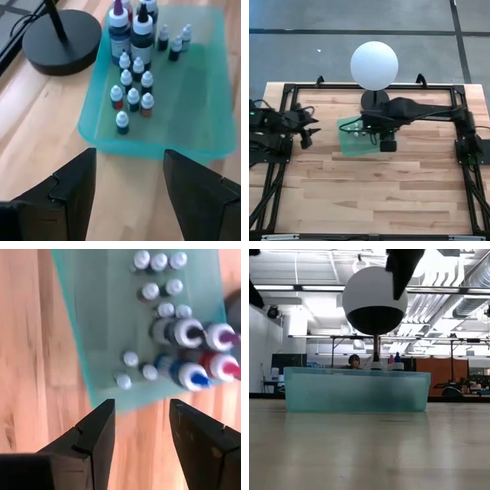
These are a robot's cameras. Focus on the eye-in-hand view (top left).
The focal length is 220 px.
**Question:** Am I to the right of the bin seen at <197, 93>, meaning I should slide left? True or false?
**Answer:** False.

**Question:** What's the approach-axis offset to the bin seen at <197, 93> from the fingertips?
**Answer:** 25.1 cm.

